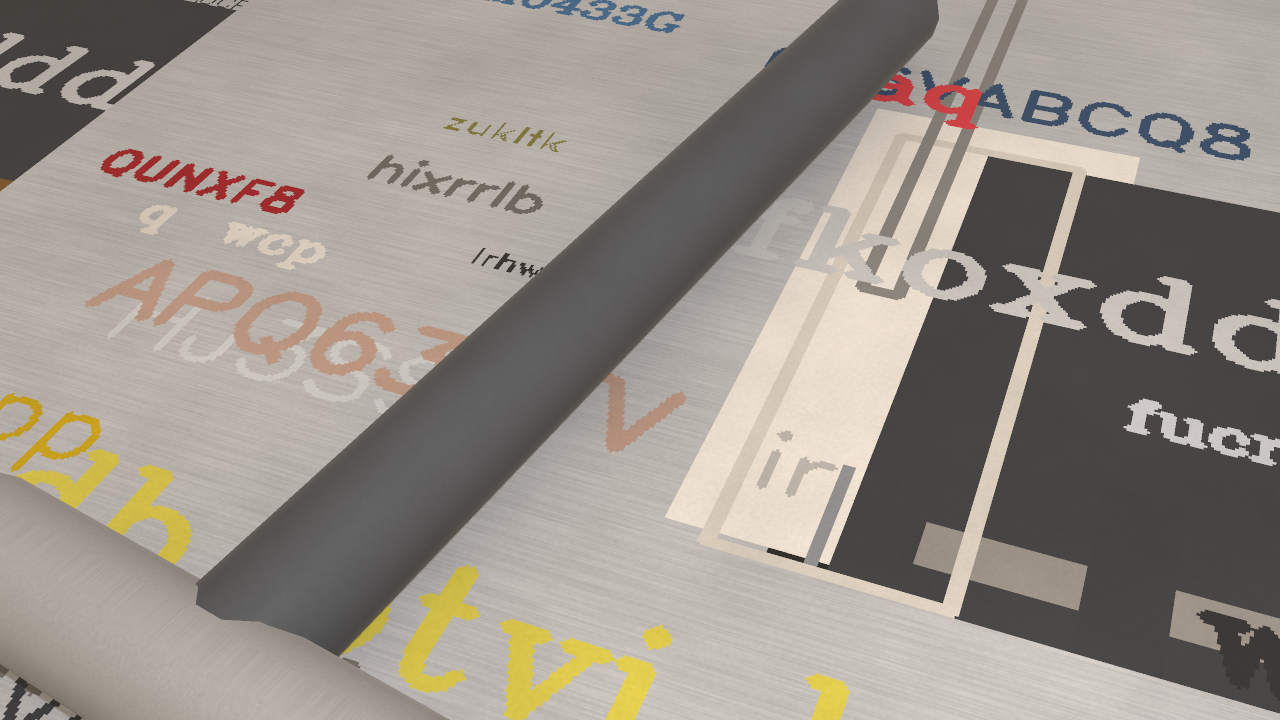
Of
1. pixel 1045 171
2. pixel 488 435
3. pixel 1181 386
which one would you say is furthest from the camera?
pixel 1045 171

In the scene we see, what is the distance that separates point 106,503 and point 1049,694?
174mm

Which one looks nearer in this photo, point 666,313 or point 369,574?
point 369,574

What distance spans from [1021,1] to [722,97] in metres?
0.105

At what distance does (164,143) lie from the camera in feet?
1.178

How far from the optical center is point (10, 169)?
0.351 m

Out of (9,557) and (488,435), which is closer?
(9,557)

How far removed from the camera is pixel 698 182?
29.9cm

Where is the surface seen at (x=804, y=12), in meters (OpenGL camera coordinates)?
(0.048, 0.102, -0.408)

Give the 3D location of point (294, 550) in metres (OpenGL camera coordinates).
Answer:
(-0.055, -0.030, -0.221)

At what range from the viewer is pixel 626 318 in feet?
0.903

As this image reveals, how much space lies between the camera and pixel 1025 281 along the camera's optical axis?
0.311m

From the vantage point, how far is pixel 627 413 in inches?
11.04

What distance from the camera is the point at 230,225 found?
33.1 centimetres

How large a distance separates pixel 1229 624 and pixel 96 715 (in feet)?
0.609

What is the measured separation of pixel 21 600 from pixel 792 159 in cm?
18.8

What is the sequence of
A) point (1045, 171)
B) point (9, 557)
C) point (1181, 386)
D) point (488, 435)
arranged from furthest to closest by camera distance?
point (1045, 171), point (1181, 386), point (488, 435), point (9, 557)

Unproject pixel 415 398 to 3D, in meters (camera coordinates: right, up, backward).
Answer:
(-0.040, -0.007, -0.248)

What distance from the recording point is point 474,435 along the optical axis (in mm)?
245

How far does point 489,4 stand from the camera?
415 mm

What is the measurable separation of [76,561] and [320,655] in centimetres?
4.4

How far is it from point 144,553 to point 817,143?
0.181 metres
